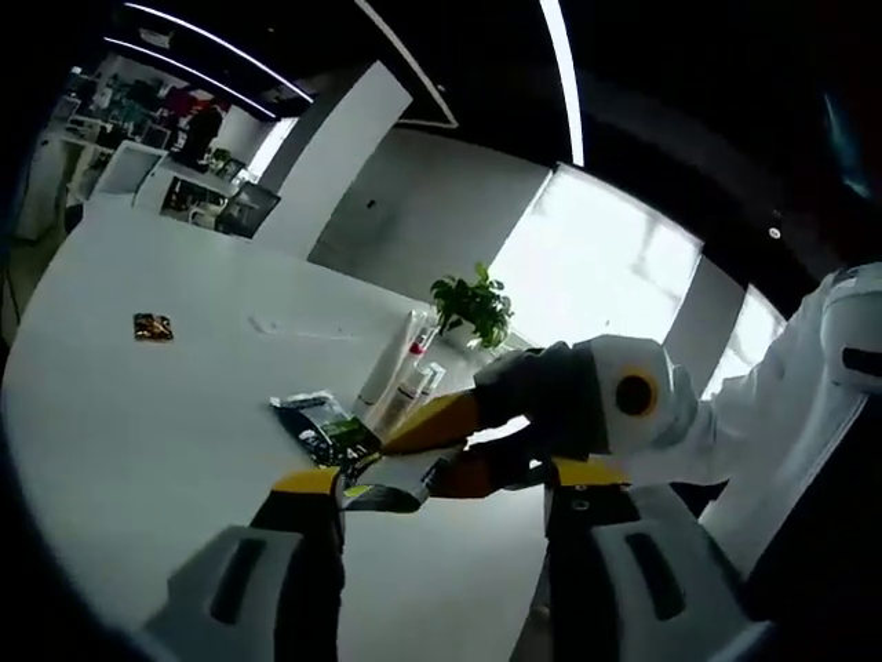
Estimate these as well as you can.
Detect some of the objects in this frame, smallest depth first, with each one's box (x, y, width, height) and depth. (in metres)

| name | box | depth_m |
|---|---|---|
| white plastic tube | [353, 310, 71, 111] | 0.393 |
| green potted plant | [431, 263, 82, 86] | 1.163 |

